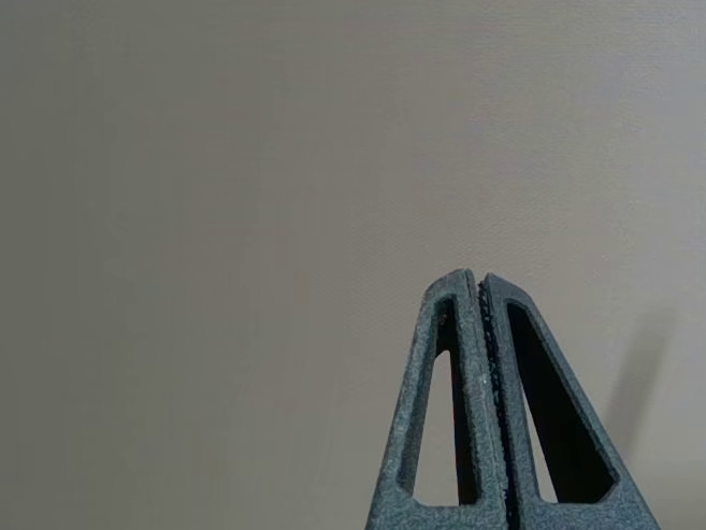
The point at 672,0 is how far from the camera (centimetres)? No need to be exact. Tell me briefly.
In this image, the depth of the point at 672,0 is roughly 36 cm.
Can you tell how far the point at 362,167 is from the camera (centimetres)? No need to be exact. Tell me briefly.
The point at 362,167 lies at roughly 41 cm from the camera.
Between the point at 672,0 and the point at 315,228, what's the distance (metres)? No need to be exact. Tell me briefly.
The point at 672,0 and the point at 315,228 are 0.23 m apart.
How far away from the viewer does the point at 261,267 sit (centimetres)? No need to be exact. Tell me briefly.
The distance from the camera to the point at 261,267 is 45 cm.
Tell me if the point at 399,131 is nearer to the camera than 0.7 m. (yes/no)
yes
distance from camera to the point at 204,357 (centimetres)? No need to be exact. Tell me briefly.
In this image, the depth of the point at 204,357 is roughly 49 cm.
